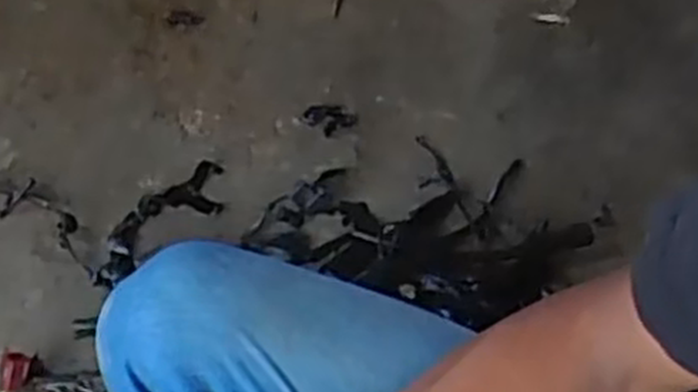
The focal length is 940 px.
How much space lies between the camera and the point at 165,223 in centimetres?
93.7

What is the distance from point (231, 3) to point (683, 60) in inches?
20.59

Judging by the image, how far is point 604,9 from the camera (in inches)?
46.90

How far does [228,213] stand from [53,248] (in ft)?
0.591

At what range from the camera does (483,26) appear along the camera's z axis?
3.790 ft

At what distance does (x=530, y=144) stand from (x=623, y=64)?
6.94 inches

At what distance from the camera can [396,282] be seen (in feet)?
2.955

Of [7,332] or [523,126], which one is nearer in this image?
[7,332]

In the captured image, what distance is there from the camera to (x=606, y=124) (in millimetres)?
1093

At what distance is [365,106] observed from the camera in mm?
1060

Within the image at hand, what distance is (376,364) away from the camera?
50.2 centimetres

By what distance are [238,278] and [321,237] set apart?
0.443m

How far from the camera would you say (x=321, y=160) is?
101.2 cm

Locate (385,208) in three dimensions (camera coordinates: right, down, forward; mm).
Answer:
(35, 14, 973)

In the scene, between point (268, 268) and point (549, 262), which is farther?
point (549, 262)

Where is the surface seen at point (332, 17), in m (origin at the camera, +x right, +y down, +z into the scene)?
(-0.022, -0.209, 1.142)

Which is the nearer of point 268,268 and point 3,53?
point 268,268

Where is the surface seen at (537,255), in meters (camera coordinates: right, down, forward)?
(0.182, 0.060, 0.951)

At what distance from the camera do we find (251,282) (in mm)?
501

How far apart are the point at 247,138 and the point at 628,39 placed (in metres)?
0.473

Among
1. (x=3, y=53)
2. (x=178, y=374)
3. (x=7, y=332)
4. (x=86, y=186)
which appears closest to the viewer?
(x=178, y=374)

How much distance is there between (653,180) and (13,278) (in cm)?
66.4

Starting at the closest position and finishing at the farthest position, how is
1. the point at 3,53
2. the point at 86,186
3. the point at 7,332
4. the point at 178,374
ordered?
the point at 178,374
the point at 7,332
the point at 86,186
the point at 3,53
